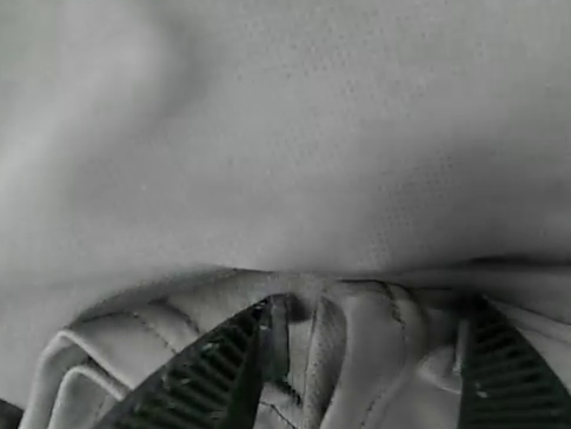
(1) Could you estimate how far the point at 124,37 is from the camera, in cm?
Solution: 12.6 cm.
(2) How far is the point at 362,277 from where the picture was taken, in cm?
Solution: 15.3 cm.
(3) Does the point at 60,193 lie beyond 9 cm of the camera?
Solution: Yes.
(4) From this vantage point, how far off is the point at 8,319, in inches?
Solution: 7.2 in.
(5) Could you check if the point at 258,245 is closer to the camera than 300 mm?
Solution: Yes.
